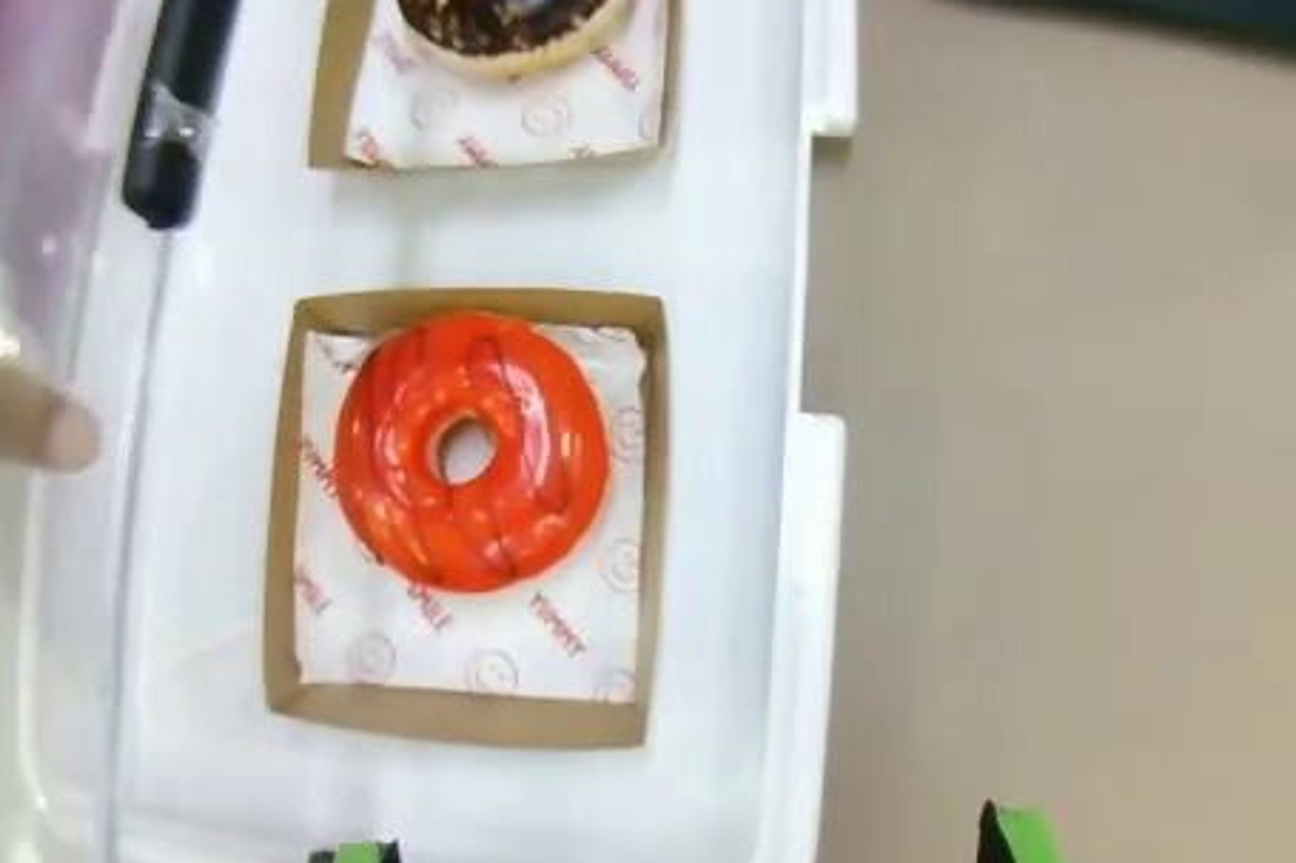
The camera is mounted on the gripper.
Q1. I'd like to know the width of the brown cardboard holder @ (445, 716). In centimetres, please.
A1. 13.7 centimetres

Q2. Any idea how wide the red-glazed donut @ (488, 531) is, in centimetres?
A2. 8.9 centimetres

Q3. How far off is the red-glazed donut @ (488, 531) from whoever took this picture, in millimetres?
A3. 318 millimetres

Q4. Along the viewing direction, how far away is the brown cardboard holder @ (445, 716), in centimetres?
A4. 34.4 centimetres

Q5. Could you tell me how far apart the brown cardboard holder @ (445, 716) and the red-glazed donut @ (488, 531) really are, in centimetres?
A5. 6.9 centimetres

